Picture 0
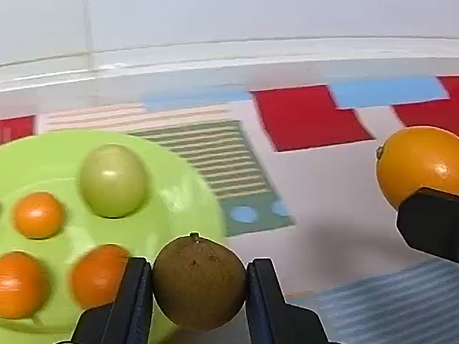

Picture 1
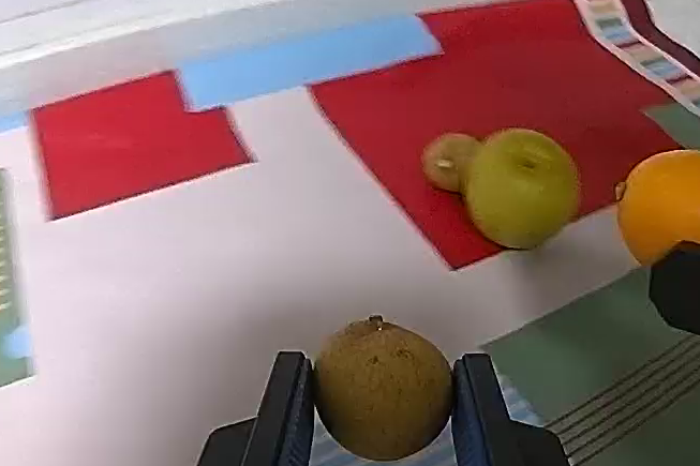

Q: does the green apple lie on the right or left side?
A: Right
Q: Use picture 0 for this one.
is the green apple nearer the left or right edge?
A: Left
